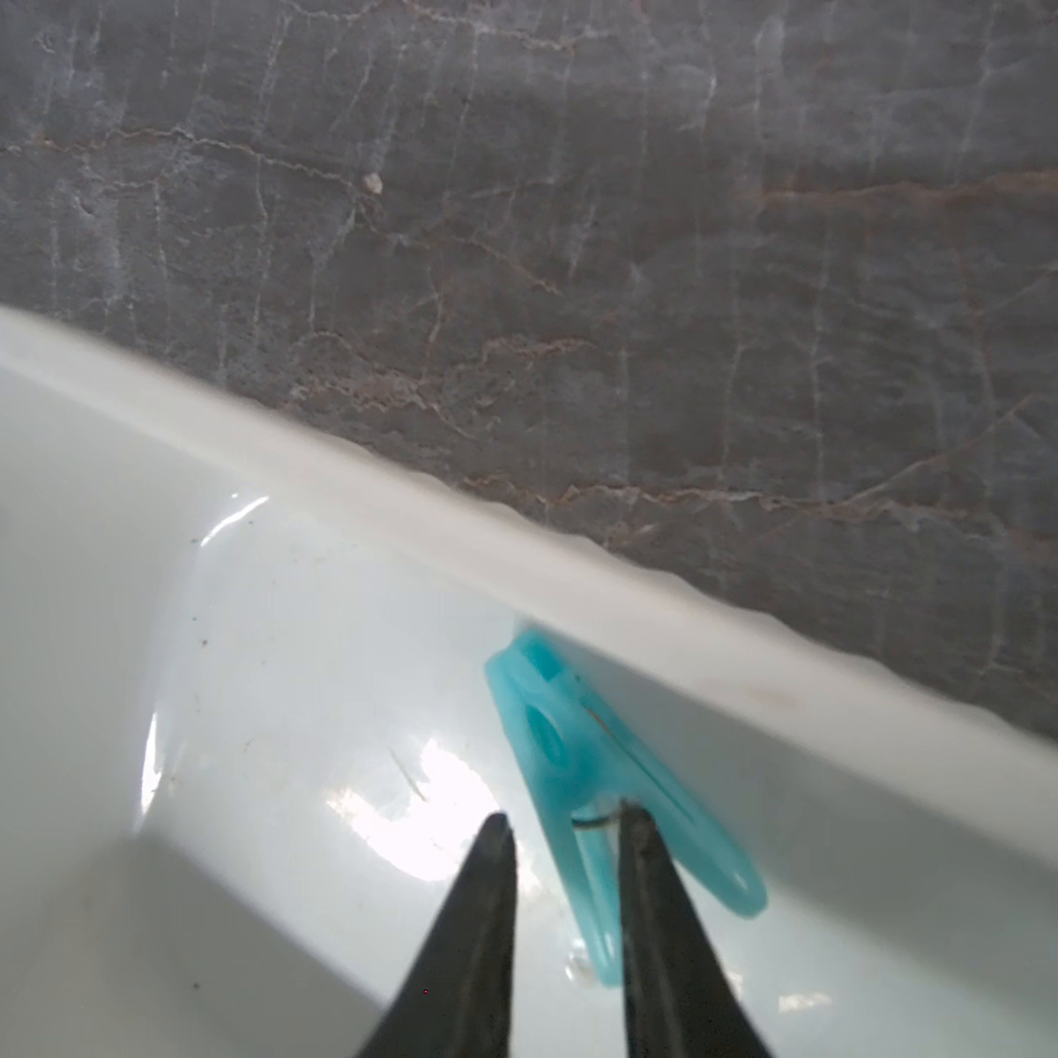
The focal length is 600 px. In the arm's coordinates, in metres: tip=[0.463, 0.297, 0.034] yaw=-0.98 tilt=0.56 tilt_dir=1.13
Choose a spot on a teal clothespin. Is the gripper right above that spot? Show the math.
Teal clothespin: pixel (548, 733)
Spot straight below the gripper: (568, 834)
Offset right in the picture: about -0.004 m
Offset up in the picture: about 0.016 m
Picture right, in the arm's axes = (cos(yaw), sin(yaw)) = (cos(-0.98), sin(-0.98)) = (0.557, -0.830)
Picture up, in the arm's axes = (-sin(yaw), cos(yaw)) = (0.830, 0.557)
Move = offset right * picture right + offset up * picture up = -0.004 * (0.557, -0.830) + 0.016 * (0.830, 0.557) = (0.011, 0.012) m
Target = tip + move = (0.463, 0.297) + (0.011, 0.012) = (0.474, 0.309) m
Distance to move = sqrt(0.011^2 + 0.012^2) = 0.016 m
Lined up (within 0.02 m)? 0.016 < 0.02, so yes
